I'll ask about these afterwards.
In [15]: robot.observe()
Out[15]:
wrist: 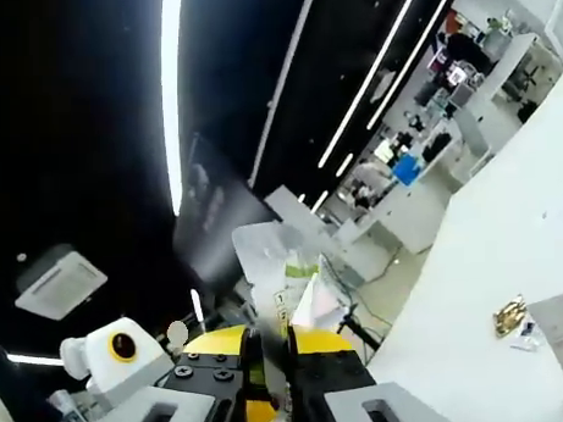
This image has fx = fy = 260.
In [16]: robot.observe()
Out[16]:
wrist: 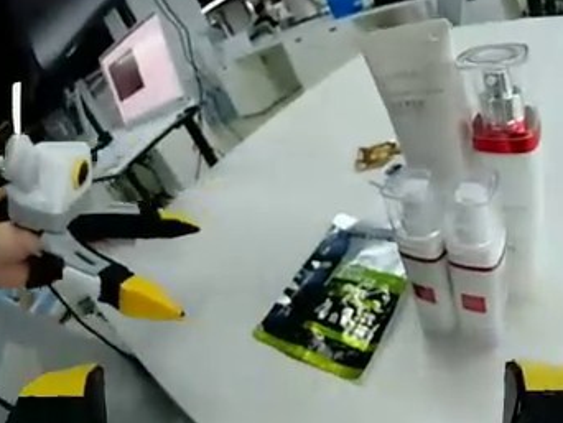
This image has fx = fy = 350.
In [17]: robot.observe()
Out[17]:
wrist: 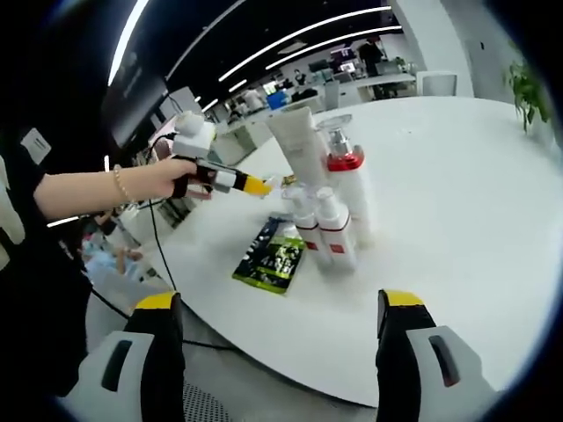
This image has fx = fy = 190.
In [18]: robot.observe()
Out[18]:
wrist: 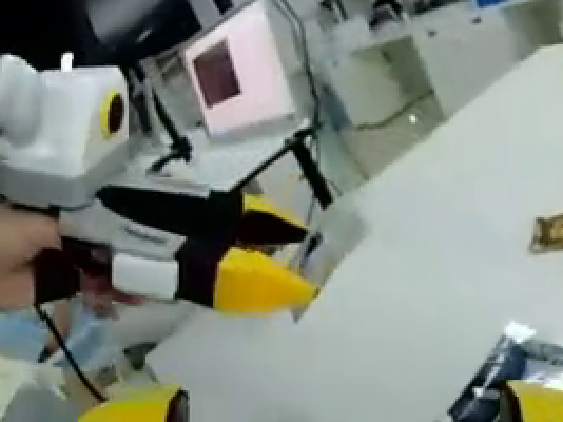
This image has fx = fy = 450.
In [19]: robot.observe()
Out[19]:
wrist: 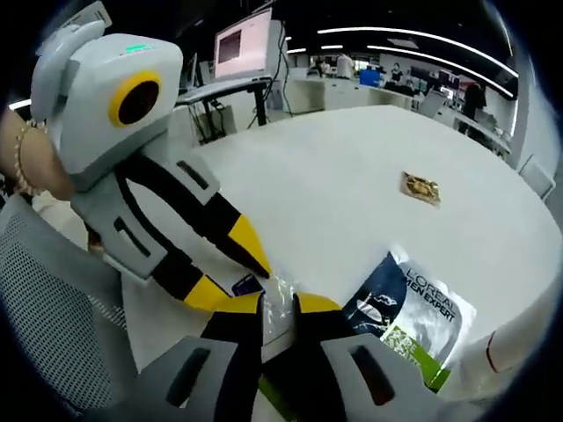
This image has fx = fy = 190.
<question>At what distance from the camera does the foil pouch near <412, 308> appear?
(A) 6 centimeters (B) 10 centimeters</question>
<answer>B</answer>
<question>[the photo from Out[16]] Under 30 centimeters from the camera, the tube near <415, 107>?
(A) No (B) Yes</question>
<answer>B</answer>
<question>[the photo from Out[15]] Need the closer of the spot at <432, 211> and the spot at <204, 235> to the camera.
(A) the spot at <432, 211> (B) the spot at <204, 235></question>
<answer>B</answer>
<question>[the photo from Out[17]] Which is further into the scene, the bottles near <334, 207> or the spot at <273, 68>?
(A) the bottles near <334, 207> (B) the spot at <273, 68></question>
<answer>B</answer>
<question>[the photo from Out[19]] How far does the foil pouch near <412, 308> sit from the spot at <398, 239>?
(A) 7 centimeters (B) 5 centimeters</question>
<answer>A</answer>
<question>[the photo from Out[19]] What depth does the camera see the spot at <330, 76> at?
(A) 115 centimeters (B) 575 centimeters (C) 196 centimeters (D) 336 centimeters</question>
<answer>D</answer>
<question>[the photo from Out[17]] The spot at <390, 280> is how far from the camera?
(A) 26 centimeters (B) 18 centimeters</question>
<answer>B</answer>
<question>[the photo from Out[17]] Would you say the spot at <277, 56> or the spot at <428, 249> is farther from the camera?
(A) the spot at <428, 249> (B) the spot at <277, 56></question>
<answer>B</answer>
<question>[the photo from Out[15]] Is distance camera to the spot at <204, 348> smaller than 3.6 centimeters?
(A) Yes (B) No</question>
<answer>B</answer>
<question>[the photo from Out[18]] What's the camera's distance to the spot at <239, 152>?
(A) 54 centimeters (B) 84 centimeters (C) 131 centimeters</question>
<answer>B</answer>
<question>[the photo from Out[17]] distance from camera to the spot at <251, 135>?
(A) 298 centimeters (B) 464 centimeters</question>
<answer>A</answer>
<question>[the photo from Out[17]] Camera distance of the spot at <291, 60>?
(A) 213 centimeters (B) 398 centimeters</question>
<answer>B</answer>
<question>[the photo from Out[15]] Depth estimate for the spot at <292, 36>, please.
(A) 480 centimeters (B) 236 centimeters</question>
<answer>B</answer>
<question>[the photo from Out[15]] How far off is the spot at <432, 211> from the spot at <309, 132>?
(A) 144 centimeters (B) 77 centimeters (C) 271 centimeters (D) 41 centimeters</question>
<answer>C</answer>
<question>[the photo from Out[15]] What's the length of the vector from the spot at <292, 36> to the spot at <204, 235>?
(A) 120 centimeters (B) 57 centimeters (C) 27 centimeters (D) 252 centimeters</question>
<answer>D</answer>
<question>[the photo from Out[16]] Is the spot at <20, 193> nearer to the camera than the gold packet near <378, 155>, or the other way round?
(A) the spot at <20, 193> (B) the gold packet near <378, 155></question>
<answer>A</answer>
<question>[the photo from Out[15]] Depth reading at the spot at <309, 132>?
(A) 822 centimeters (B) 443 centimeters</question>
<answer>B</answer>
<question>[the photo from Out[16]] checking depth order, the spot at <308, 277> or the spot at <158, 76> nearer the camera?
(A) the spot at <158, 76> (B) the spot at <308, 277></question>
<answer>B</answer>
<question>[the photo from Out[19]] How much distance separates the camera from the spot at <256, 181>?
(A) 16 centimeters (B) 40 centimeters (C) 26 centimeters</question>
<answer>C</answer>
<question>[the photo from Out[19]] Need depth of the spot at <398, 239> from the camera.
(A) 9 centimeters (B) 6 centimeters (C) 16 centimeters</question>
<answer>C</answer>
